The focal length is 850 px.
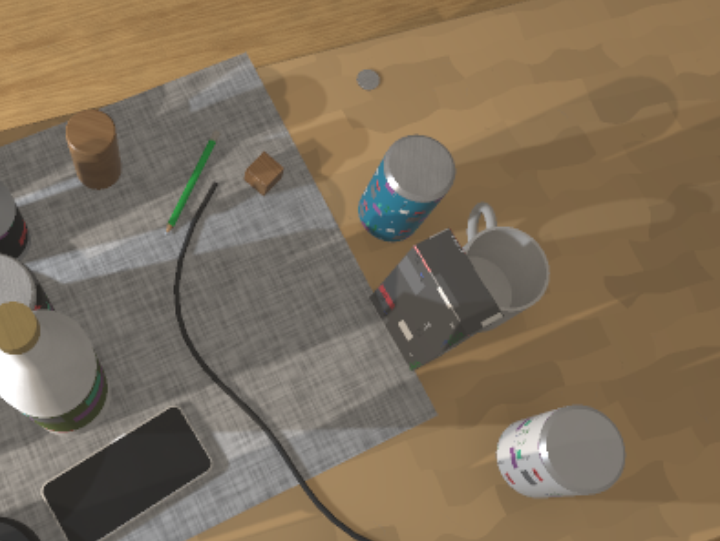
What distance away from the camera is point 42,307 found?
685 millimetres

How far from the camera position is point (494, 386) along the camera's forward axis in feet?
2.845

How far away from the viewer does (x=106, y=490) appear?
754mm

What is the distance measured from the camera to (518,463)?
795 millimetres

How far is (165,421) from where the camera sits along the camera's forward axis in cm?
78.2

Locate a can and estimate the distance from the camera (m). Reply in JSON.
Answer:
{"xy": [561, 454], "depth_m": 0.746}

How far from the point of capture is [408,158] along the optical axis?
0.783m

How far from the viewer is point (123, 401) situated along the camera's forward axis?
78.7 centimetres
